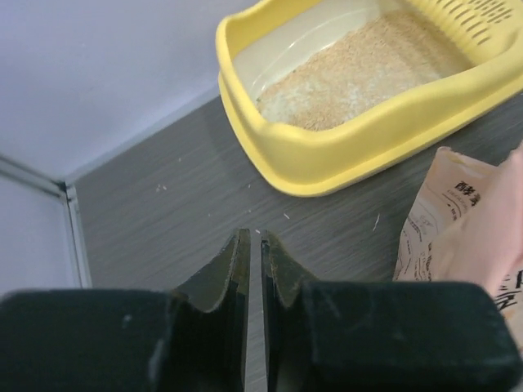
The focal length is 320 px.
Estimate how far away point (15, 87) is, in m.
0.454
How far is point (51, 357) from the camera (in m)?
0.030
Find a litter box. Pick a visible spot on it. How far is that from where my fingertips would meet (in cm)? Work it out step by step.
Where the fingertips would meet: pixel (254, 237), depth ≈ 14.9 cm
Litter box: pixel (264, 41), depth ≈ 48.2 cm
Forward = object depth − fingertip depth = 48.2 − 14.9 = 33.3 cm
Right of the fingertips ≈ 0.7 cm
Down from the fingertips ≈ -25.5 cm
Total distance = √(forward² + right² + down²) = √(33.3² + 0.7² + (-25.5)²) = 41.9 cm
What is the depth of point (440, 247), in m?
0.222
